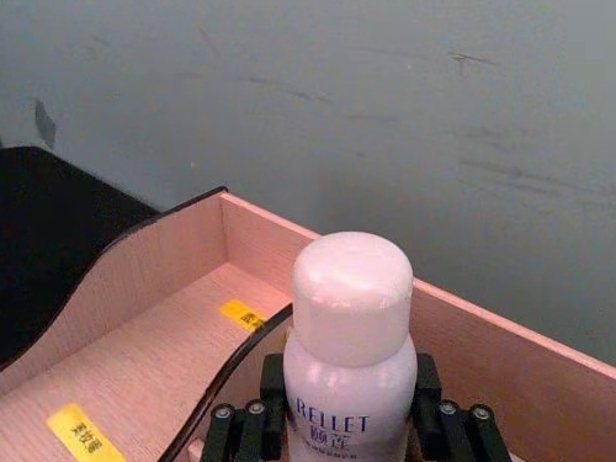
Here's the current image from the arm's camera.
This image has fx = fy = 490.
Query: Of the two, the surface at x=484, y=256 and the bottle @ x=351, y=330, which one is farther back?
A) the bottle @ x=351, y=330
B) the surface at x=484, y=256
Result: B
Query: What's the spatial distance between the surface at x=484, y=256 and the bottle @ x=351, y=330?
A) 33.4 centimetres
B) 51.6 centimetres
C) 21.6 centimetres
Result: C
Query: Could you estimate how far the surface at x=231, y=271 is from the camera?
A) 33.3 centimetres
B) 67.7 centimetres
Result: A
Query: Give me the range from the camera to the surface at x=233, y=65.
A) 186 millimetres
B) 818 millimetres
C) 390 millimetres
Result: C
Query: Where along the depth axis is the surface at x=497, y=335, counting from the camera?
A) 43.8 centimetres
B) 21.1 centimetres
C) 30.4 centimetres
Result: B
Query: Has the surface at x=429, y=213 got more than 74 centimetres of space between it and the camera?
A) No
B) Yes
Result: A
